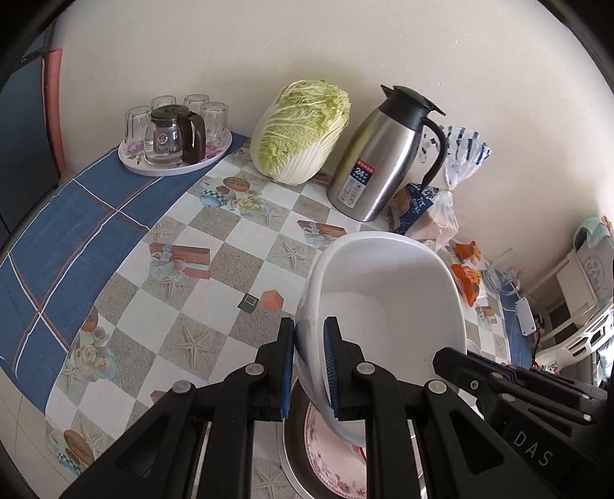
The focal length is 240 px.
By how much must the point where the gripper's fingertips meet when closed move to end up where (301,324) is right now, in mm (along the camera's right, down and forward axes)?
(-2, -10, -37)

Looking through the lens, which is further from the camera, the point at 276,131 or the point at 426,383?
the point at 276,131

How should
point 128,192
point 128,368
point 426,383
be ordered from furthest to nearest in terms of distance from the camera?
point 128,192 → point 128,368 → point 426,383

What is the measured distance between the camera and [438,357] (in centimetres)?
12.3

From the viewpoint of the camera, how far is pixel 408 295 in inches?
5.91

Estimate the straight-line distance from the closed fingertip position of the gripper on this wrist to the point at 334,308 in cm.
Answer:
3.4

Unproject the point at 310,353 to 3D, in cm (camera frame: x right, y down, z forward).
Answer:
(0.2, 3.3, 8.2)

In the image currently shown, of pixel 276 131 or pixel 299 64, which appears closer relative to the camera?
pixel 276 131

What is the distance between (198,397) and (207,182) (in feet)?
1.294

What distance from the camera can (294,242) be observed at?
36.6 cm

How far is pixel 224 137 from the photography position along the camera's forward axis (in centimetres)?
46.0

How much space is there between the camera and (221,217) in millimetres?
348

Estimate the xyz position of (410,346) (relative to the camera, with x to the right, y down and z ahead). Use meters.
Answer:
(0.074, 0.058, 0.147)

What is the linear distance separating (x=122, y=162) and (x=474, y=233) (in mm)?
880

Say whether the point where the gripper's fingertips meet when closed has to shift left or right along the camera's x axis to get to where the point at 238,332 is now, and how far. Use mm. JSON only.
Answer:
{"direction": "left", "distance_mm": 79}

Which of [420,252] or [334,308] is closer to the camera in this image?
[420,252]

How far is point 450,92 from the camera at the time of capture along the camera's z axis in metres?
0.319

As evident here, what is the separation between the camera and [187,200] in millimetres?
343

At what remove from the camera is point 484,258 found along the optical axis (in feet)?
1.909

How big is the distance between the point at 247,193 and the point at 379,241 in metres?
0.331

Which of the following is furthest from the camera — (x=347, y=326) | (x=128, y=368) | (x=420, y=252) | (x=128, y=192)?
(x=128, y=192)

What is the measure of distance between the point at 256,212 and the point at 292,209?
0.067 meters

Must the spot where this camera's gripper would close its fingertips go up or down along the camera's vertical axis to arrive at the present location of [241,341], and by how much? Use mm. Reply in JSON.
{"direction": "down", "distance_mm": 55}

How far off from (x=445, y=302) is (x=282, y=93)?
384 mm

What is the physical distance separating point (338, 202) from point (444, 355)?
0.373 meters

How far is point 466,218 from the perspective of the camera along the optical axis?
518mm

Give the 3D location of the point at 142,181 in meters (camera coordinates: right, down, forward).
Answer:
(-0.301, -0.151, 0.337)
